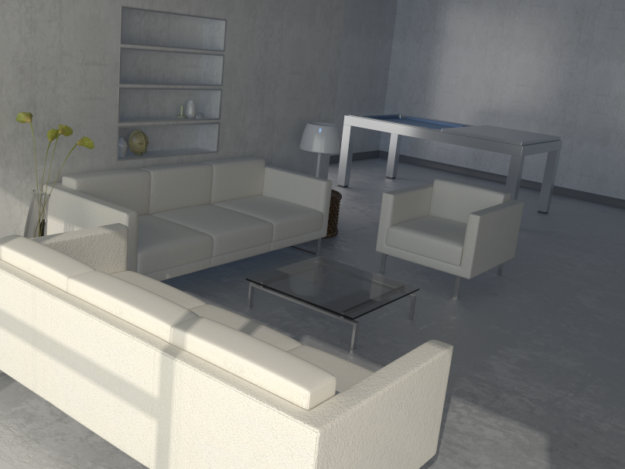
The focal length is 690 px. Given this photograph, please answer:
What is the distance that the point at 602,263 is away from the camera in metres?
5.86

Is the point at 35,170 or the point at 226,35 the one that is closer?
the point at 35,170

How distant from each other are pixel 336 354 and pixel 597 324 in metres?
1.90

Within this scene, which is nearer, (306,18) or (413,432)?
(413,432)

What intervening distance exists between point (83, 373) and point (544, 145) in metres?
5.75

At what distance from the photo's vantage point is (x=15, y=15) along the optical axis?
148 inches

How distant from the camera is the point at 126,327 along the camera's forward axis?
2.30 m

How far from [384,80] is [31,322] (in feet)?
26.5

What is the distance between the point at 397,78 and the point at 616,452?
25.1ft

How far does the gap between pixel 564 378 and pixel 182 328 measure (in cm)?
229

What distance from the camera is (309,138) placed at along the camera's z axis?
558 centimetres

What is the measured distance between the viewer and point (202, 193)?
4.91 m

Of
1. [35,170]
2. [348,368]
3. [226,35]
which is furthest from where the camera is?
[226,35]

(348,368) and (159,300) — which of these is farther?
(348,368)

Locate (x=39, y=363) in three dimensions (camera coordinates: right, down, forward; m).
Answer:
(-1.03, 0.49, 2.62)

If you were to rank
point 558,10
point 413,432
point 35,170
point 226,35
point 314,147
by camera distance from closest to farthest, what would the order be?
point 413,432
point 35,170
point 226,35
point 314,147
point 558,10

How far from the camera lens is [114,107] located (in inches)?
174

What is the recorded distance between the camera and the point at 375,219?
6.57 metres

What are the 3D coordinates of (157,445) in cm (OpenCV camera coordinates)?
(-50, 68, 224)

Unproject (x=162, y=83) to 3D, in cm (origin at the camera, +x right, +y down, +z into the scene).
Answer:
(-103, -103, 467)

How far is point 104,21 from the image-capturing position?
4.21m

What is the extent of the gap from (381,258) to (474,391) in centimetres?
173

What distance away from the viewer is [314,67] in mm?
5954
